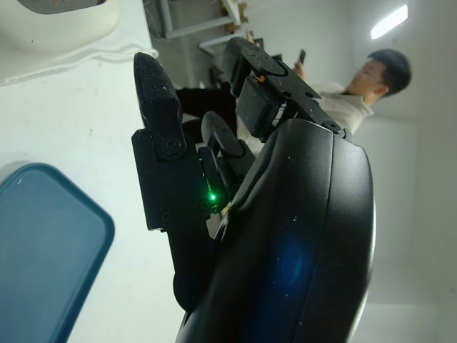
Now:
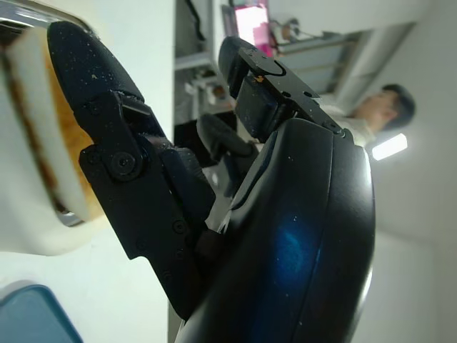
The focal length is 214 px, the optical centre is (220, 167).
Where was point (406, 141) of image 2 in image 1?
[407, 12]
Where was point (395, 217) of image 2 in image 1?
[388, 100]
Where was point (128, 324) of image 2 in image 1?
hidden
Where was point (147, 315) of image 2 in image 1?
hidden
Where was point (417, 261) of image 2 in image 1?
[403, 139]
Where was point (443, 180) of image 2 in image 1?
[441, 53]
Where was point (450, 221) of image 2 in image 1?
[443, 96]
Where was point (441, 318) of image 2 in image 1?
[421, 185]
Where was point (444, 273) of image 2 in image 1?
[428, 146]
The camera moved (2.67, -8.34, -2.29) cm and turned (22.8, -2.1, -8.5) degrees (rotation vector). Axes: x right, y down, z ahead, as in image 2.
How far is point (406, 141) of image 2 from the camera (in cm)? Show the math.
Same point in image 1: (407, 12)
Lens distortion: too large to triangulate
Estimated depth ≈ 284.0 cm
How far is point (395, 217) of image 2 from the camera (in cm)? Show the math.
Same point in image 1: (388, 100)
Lens distortion: small
Without the rotation = (388, 100) rotated by (-22.8, 2.1, 8.5) degrees = (399, 213)
Disparity in x = 399 - 395 = 4 px, too small to triangulate
Estimated depth ≈ 289.6 cm
